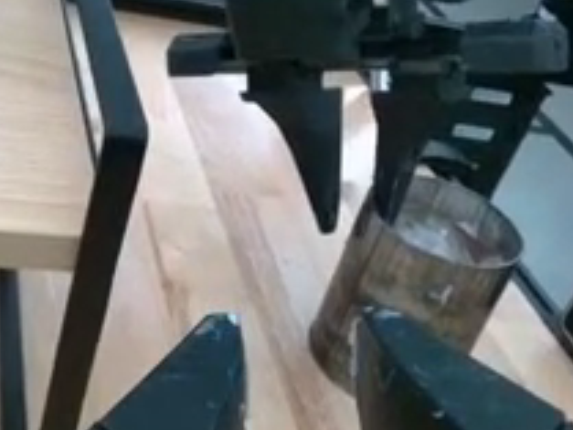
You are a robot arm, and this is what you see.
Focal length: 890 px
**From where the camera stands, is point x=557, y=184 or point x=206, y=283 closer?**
point x=206, y=283

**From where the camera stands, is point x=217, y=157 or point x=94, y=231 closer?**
point x=94, y=231

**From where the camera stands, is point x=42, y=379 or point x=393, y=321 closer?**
point x=393, y=321

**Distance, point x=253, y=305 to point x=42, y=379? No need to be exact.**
0.13 m

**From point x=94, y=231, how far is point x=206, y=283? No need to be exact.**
0.26 m

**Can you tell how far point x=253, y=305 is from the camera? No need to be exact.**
0.47 m

